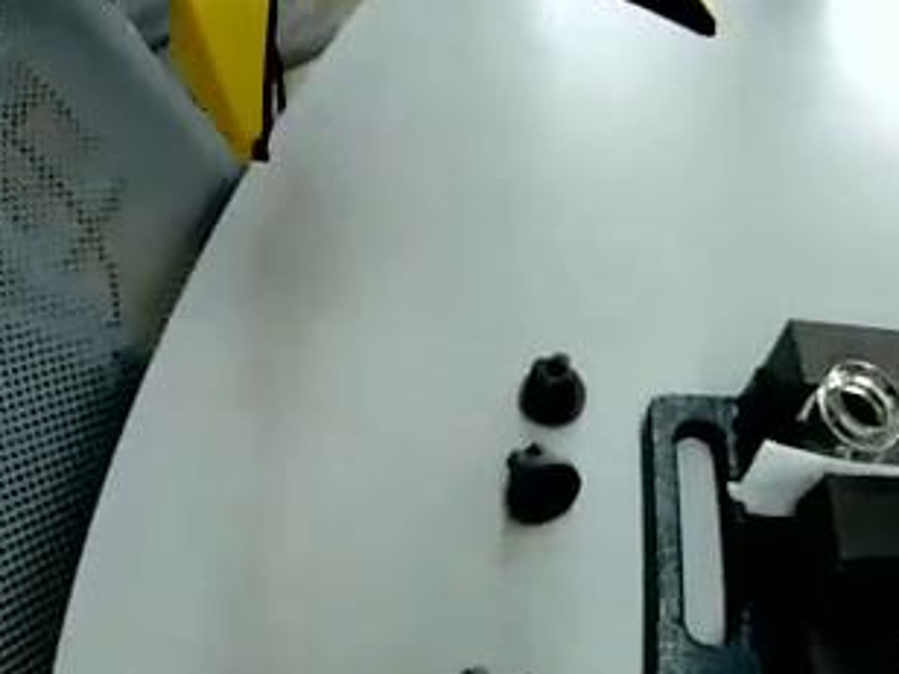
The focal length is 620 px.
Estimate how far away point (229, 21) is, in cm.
8.9
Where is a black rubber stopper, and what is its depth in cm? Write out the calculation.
Pixel: (544, 482)
Edge pixels: (506, 484), (579, 484)
Apparent size = 579 - 506 = 73 px
Actual size ~ 1.8 cm
Depth = focal length * actual size / apparent size = 620 * 1.8 / 73 = 15.3 cm
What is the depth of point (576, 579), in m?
0.146
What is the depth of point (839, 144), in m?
0.252
